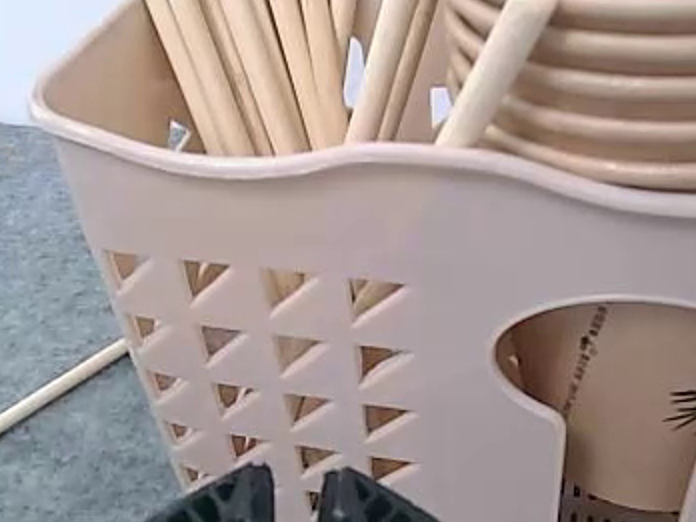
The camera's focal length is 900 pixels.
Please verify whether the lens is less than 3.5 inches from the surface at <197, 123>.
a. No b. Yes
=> a
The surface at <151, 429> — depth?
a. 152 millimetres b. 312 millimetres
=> b
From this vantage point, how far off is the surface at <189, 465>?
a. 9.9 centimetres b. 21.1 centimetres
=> b
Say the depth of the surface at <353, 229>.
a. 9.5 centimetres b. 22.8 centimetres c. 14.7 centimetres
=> c
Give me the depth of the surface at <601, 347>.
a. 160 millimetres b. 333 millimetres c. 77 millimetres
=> a
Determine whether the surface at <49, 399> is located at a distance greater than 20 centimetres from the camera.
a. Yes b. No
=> a
